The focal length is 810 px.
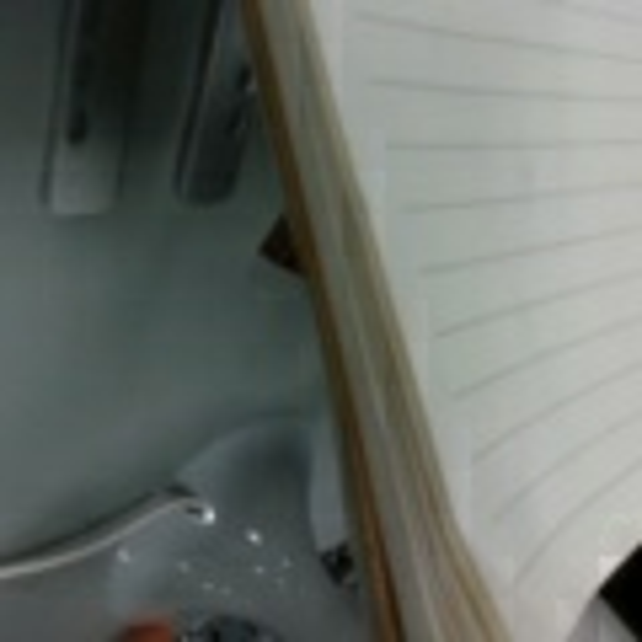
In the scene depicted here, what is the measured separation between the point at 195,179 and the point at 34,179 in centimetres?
5.4

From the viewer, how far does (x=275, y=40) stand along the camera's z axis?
0.098 meters

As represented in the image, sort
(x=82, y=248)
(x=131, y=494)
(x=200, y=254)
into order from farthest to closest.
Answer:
(x=131, y=494) > (x=200, y=254) > (x=82, y=248)

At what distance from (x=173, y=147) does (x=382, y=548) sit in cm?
19.4

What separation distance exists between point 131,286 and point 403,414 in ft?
0.672

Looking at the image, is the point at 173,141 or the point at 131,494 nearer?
the point at 173,141

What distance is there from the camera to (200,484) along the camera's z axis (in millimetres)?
374

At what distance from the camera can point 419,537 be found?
98 millimetres

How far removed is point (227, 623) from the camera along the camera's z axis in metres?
0.411

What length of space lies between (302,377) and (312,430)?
0.128ft

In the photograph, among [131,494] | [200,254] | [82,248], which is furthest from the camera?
[131,494]

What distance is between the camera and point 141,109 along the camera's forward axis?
0.804 ft

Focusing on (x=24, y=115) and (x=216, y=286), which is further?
(x=216, y=286)

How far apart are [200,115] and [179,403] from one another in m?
0.130

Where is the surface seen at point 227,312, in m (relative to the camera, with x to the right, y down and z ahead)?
(-0.049, -0.014, 0.330)

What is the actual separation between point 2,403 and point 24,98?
104 millimetres

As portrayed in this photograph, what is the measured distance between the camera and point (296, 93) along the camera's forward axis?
9.7cm

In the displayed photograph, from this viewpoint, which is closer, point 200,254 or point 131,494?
point 200,254

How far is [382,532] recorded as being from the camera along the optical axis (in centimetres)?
10.0

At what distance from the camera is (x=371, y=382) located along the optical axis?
0.098m

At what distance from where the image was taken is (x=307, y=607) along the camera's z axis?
38.9 cm

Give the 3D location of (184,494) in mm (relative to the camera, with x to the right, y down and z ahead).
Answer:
(-74, 68, 369)

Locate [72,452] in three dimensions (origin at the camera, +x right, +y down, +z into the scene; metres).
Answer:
(-0.103, 0.040, 0.306)
